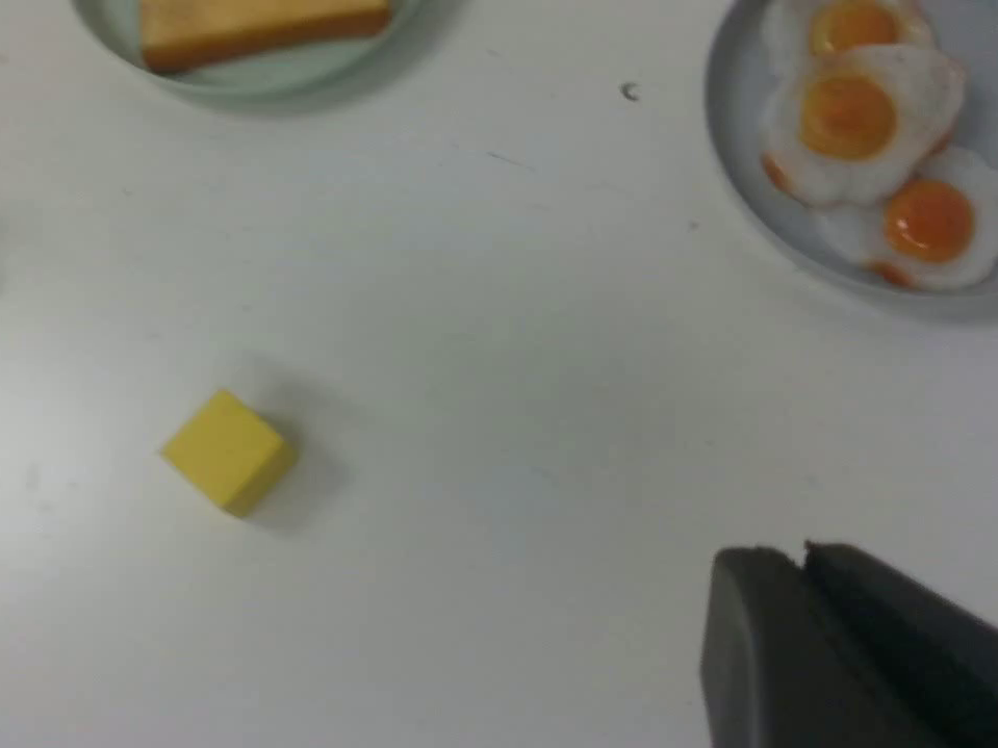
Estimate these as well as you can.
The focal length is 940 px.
Q1. Check whether the width of the yellow cube near <228, 450> is under 0.9 inches.
A1. Nope

